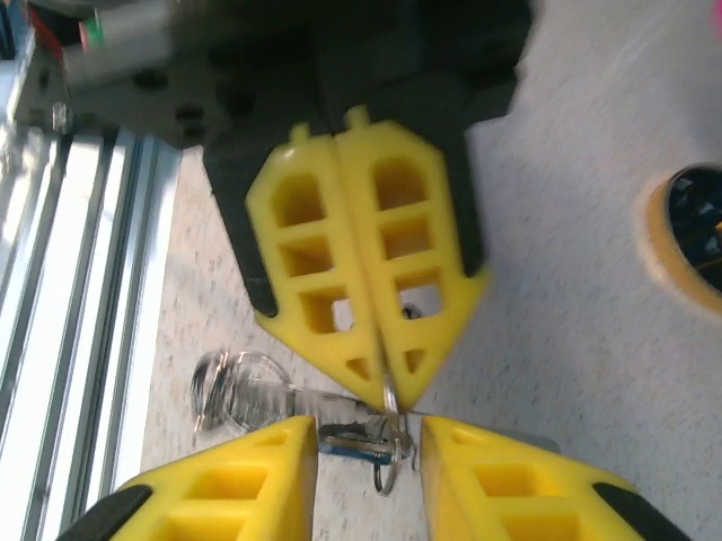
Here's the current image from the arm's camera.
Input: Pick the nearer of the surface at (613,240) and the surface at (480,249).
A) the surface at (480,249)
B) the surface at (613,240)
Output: A) the surface at (480,249)
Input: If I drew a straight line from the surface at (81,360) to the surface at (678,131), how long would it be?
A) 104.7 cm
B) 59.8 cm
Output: B) 59.8 cm
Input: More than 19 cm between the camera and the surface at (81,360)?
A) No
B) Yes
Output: B) Yes
